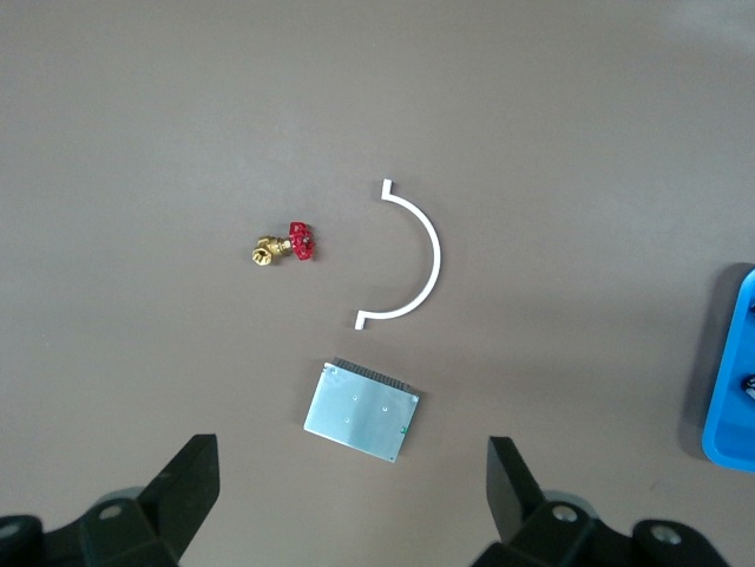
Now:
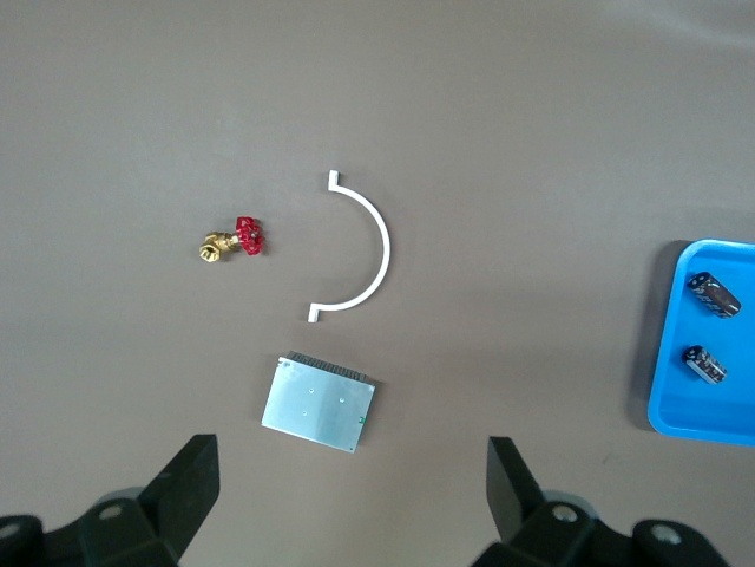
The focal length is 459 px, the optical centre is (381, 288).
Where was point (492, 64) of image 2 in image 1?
[553, 76]
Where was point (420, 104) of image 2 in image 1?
[477, 115]
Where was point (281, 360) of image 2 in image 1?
[326, 366]
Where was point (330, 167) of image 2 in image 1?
[384, 176]
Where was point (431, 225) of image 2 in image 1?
[482, 237]
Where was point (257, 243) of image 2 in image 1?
[308, 249]
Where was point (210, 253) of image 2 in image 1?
[262, 256]
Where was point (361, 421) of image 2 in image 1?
[403, 431]
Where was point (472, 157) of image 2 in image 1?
[528, 170]
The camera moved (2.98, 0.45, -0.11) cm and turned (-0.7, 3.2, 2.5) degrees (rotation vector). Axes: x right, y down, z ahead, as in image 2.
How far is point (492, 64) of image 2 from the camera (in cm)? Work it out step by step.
Same point in image 1: (553, 76)
Lens distortion: small
Without the rotation = (553, 76) rotated by (0.7, -3.2, -2.5) degrees = (516, 66)
Disparity in x = 516 - 492 = 24 px
Pixels from centre = 516 - 381 = 135 px
Depth = (focal length × move right - pixels from centre × move ahead) / disparity = (459 × 2.98 - 135 × (-0.11)) / 24 = (1367.82 - (-14.85)) / 24 = 1382.67 / 24 = 57.6 cm
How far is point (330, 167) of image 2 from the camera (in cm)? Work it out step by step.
Same point in image 1: (384, 176)
Lens distortion: small
Without the rotation = (384, 176) rotated by (0.7, -3.2, -2.5) degrees = (353, 170)
Disparity in x = 353 - 330 = 23 px
Pixels from centre = 353 - 381 = -28 px
Depth = (focal length × move right - pixels from centre × move ahead) / disparity = (459 × 2.98 - (-28) × (-0.11)) / 23 = (1367.82 - 3.08) / 23 = 1364.74 / 23 = 59.3 cm
